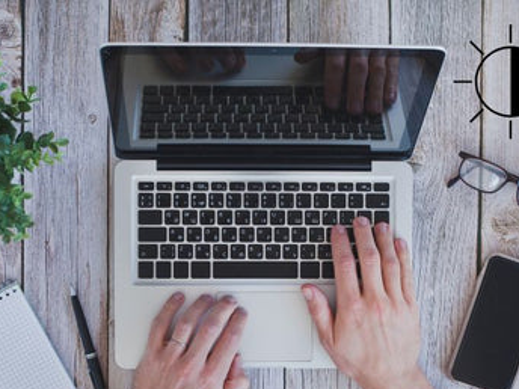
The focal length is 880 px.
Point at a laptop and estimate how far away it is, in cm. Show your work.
Pixel: (252, 177)
Edges: (116, 300), (430, 47)
Span in the image = sqrt((430 - 116)**2 + (300 - 47)**2) = 403 px
Real span ~ 42.6 cm
Depth = focal length * real span / span in the image = 880 * 42.6 / 403 = 93.0 cm
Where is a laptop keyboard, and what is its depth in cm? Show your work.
Pixel: (248, 228)
Edges: (136, 237), (386, 213)
Span in the image = sqrt((386 - 136)**2 + (237 - 213)**2) = 251 px
Real span ~ 26.6 cm
Depth = focal length * real span / span in the image = 880 * 26.6 / 251 = 93.3 cm
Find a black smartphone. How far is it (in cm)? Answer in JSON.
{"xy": [498, 324], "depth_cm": 96.7}
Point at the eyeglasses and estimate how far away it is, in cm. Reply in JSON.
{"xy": [501, 177], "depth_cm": 96.9}
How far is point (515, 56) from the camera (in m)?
0.98
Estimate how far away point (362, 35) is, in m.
0.97
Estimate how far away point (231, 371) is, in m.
0.95
